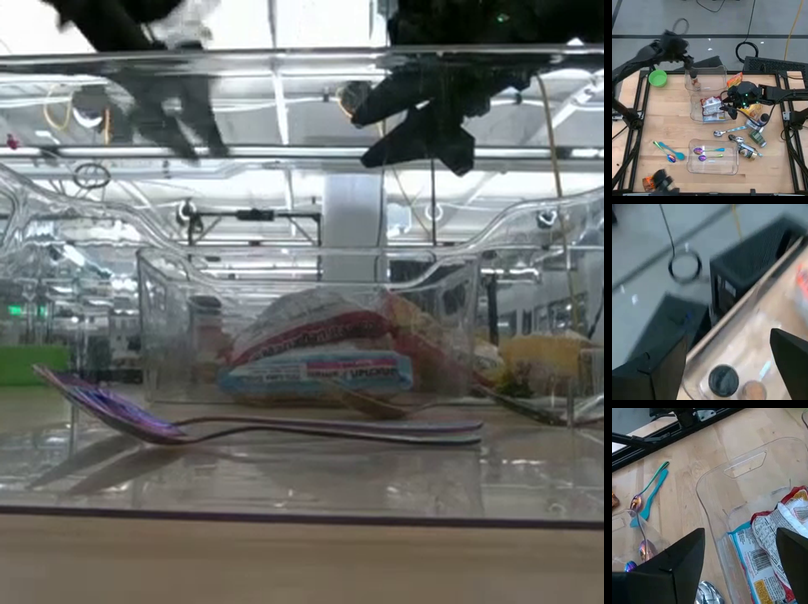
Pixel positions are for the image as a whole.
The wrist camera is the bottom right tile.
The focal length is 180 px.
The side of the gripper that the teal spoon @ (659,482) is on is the left.
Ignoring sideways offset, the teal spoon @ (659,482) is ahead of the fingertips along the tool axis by 36 cm.
